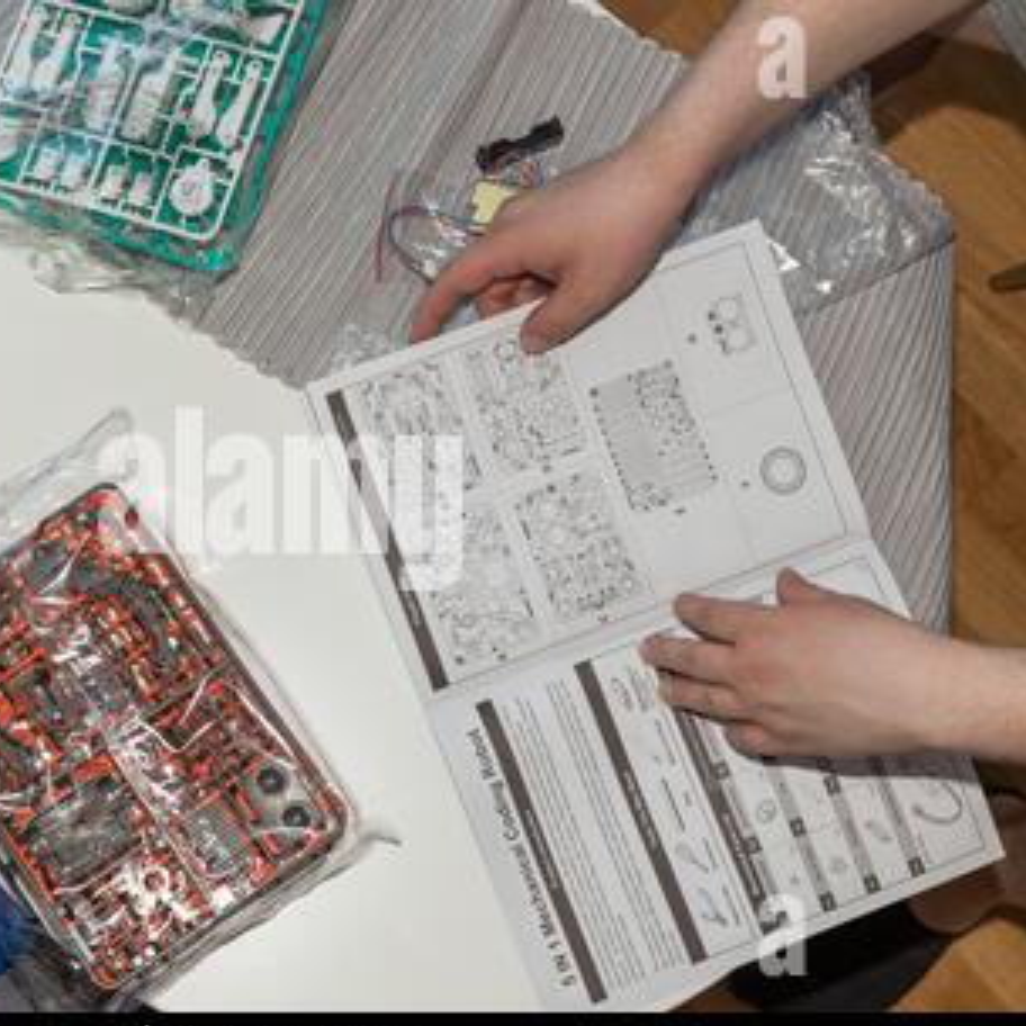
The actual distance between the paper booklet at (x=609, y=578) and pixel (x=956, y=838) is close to twenty-four centimetres.
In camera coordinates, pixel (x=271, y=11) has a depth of one hundred twenty-one centimetres.
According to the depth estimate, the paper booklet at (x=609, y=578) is one hundred twenty centimetres from the camera.
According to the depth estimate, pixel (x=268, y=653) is one hundred twenty-one centimetres from the camera.
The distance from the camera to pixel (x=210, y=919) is one hundred sixteen centimetres.
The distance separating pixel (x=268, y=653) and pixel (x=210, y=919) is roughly fifteen centimetres.
